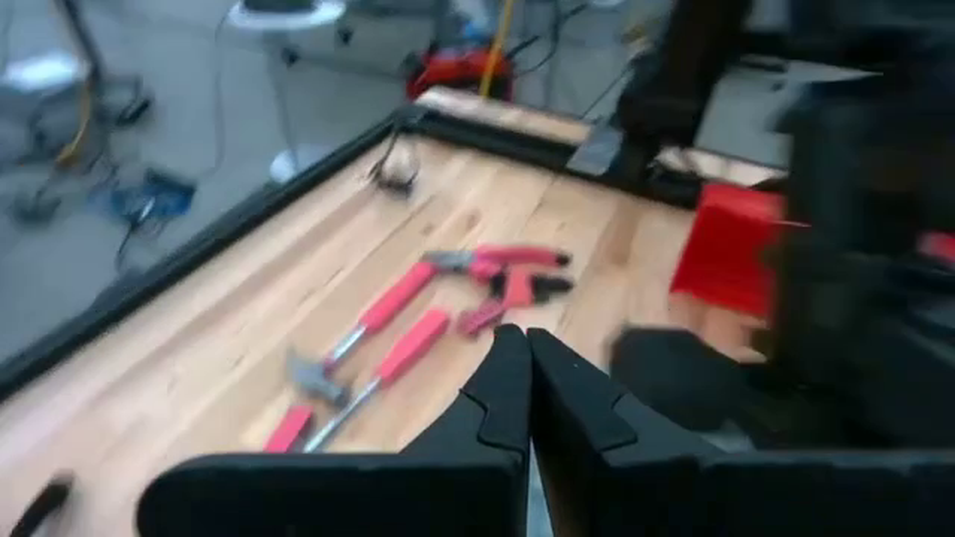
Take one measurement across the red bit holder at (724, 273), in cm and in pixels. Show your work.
Real span ≈ 12.4 cm
Edge pixels: (718, 304), (750, 189)
Apparent span = sqrt((750 - 718)^2 + (304 - 189)^2) = 119 px
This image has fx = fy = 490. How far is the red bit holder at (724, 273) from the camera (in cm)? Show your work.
Distance from the camera = focal length * real span / apparent span = 490 * 12.4 / 119 = 51.1 cm
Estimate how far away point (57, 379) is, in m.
0.40
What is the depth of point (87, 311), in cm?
43.2
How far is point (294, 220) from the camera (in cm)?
57.7
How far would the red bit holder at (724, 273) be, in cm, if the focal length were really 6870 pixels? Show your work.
Distance from the camera = focal length * real span / apparent span = 6870 * 12.4 / 119 = 715.9 cm
